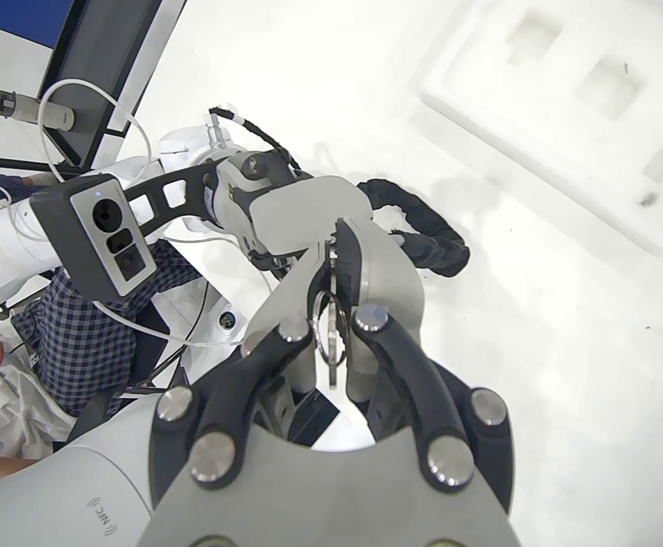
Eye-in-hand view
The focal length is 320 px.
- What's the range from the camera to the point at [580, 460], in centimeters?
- 36 cm
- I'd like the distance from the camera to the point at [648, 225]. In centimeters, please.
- 27 cm
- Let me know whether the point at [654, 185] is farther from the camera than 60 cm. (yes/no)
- no
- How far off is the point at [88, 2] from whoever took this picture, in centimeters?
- 82 cm
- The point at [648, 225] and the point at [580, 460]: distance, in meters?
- 0.28 m
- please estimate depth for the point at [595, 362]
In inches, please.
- 13 in
